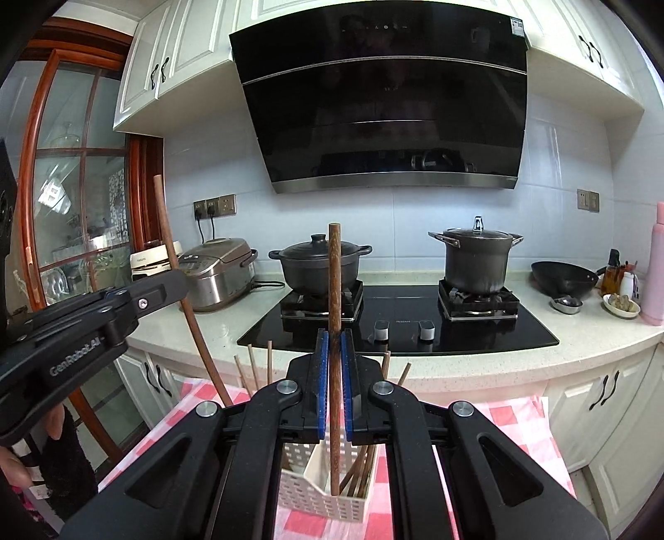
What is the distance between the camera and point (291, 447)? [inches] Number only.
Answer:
12.0
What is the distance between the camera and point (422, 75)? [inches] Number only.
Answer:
21.2
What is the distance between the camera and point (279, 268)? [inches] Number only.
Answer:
43.5
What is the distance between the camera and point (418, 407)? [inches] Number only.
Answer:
2.7
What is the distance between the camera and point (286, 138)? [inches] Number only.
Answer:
29.8
